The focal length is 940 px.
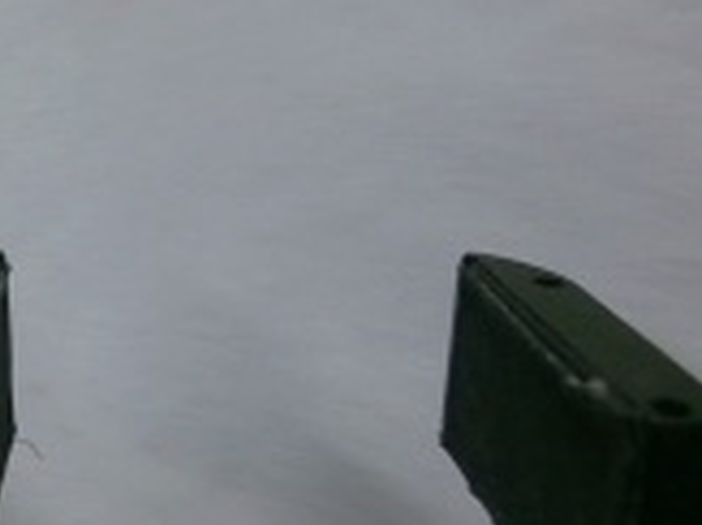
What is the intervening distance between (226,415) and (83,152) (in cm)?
7.2

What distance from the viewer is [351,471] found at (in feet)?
0.517

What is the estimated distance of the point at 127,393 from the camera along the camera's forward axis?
6.50 inches

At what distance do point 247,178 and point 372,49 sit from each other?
0.146 feet

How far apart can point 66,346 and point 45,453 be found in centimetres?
2.2

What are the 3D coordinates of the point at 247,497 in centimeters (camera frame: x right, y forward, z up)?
(-1.7, 15.4, -3.9)

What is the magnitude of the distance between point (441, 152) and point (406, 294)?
35 millimetres

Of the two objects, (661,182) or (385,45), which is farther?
(385,45)

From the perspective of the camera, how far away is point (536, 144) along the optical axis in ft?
0.648

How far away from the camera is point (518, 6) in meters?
0.220

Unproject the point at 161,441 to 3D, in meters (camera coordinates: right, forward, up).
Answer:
(-0.033, 0.160, -0.031)

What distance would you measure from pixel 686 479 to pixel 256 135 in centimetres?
13.9

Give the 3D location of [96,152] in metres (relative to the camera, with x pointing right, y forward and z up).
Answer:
(-0.055, 0.198, 0.024)

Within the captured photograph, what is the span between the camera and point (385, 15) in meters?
0.220

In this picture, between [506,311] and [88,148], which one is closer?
[506,311]

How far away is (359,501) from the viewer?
0.506 feet

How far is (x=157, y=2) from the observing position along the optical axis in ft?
0.741

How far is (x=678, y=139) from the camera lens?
7.77 inches

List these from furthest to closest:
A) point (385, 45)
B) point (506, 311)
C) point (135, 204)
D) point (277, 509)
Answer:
point (385, 45) → point (135, 204) → point (277, 509) → point (506, 311)

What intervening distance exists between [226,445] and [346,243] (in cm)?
4.7

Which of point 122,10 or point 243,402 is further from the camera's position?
point 122,10

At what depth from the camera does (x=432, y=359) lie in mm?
170

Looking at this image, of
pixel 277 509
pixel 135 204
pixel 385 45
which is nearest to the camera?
pixel 277 509
